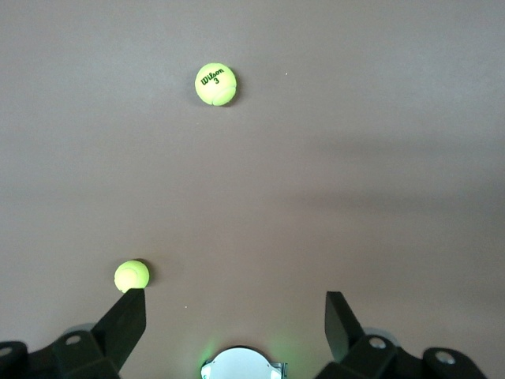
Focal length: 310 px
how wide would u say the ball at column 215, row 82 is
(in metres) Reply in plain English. The ball at column 215, row 82 is approximately 0.068 m in width.
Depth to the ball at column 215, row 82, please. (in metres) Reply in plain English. The camera's distance to the ball at column 215, row 82 comes out to 0.490 m.
